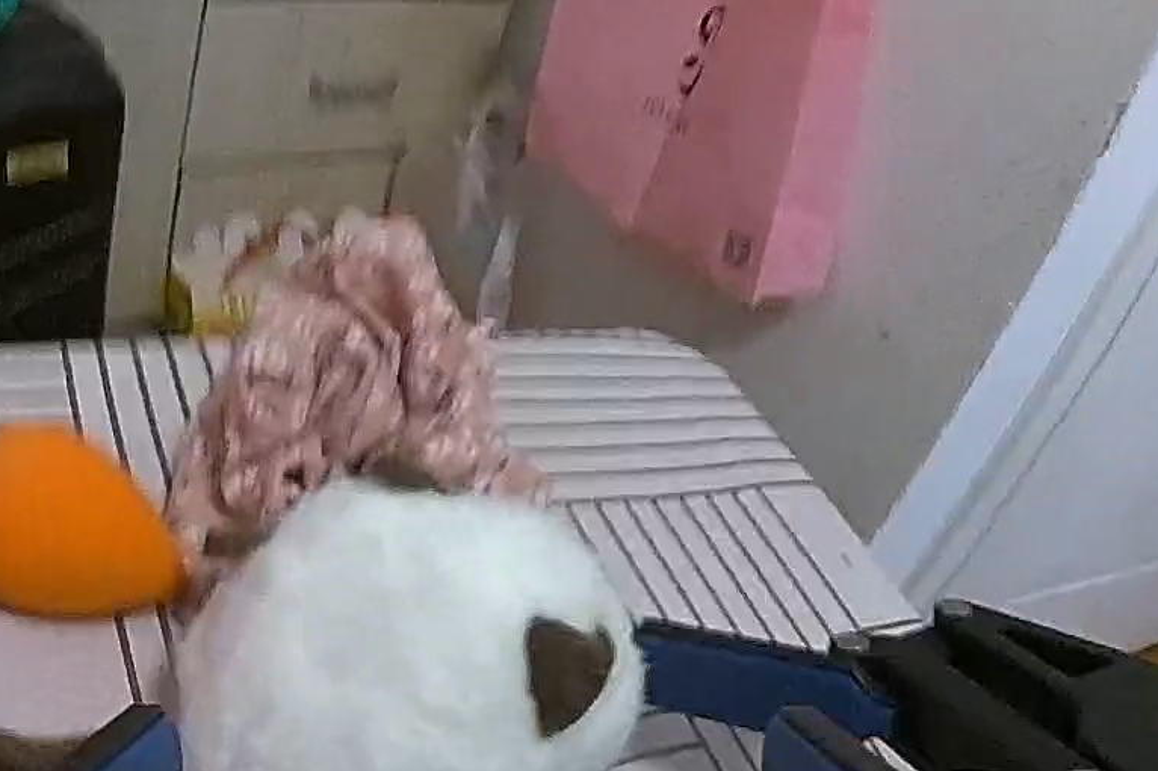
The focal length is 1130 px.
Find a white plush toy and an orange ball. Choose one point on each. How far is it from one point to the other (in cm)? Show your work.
White plush toy: pixel (399, 687), depth ≈ 17.0 cm
Orange ball: pixel (59, 528), depth ≈ 22.0 cm
Gap across the image ≈ 7.5 cm
Depth gap = 22.0 - 17.0 = 5.0 cm
Straight-line distance = sqrt(gap across the image^2 + depth gap^2) = sqrt(7.5^2 + 5.0^2) = 9.0 cm
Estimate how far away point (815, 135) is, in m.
0.755
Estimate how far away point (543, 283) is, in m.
1.135
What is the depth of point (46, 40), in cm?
73.0
